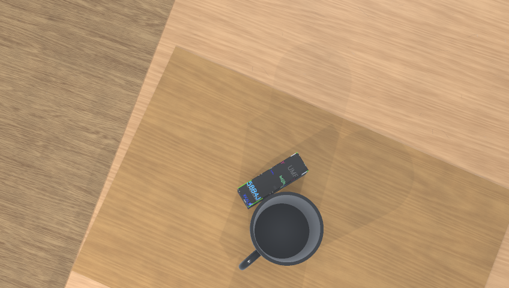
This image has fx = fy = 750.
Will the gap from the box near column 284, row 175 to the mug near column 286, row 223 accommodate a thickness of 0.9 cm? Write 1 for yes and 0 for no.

0

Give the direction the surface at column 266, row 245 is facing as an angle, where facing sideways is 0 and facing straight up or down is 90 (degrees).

Around 90 degrees.

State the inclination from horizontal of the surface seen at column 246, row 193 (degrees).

Around 0 degrees.

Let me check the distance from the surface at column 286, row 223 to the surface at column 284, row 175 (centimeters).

Around 8.3 cm.

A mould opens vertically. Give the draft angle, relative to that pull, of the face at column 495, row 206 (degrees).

Around 90 degrees.

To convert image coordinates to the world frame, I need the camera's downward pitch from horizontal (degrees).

Around 82 degrees.

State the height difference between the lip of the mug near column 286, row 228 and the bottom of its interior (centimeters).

Around 11.3 cm.

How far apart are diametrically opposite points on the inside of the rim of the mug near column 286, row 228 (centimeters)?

Around 8.7 cm.

